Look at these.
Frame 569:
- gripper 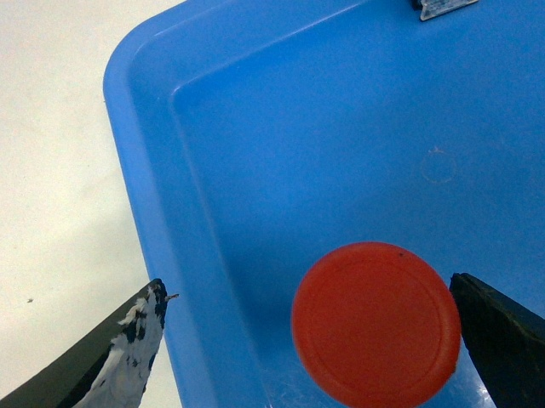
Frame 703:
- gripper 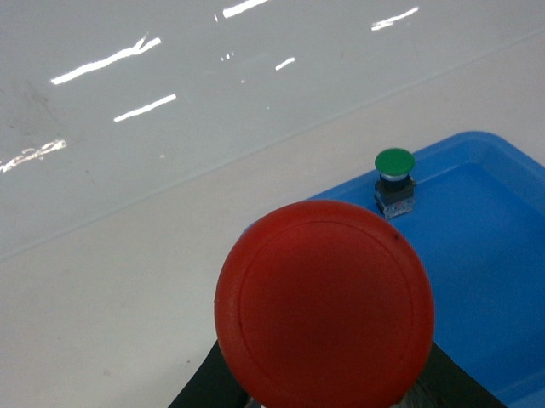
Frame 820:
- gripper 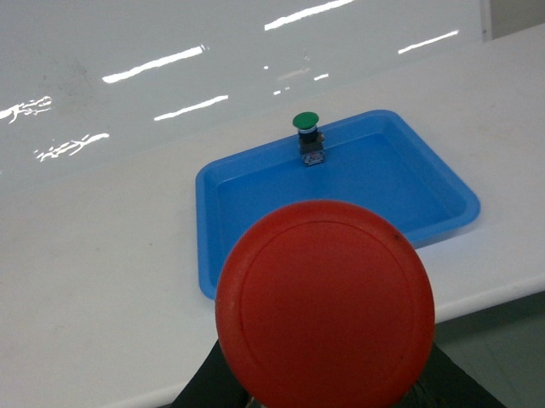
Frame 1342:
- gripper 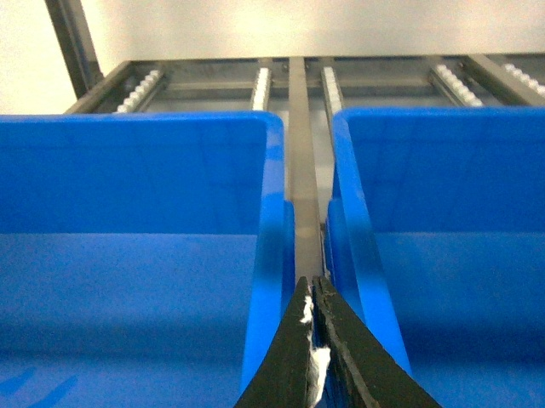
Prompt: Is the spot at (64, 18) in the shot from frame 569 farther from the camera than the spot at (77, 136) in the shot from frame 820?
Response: no

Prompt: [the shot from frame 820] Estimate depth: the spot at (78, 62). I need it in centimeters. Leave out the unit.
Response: 63.6

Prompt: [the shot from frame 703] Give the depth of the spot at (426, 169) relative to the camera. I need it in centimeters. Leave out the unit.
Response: 40.1

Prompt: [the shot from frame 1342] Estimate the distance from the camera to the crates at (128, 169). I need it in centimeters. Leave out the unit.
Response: 35.3

